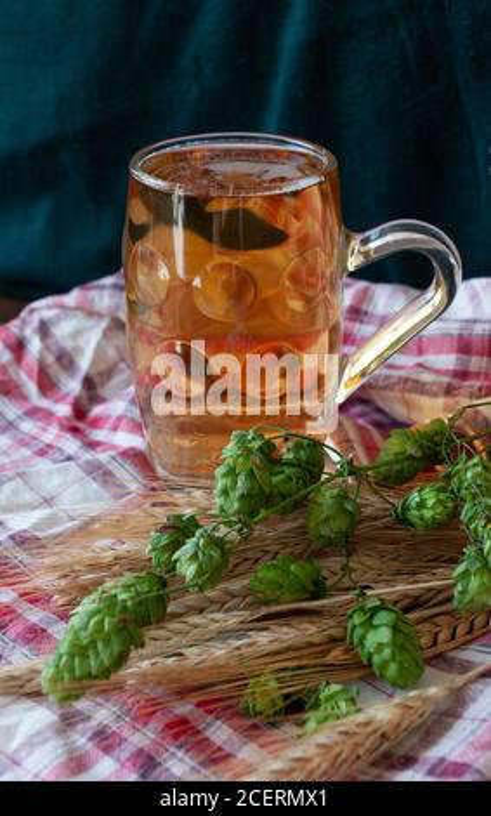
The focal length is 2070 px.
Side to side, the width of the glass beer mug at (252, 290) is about 142 mm.
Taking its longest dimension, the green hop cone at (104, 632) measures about 55 mm.
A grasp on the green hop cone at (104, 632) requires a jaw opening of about 23 mm.
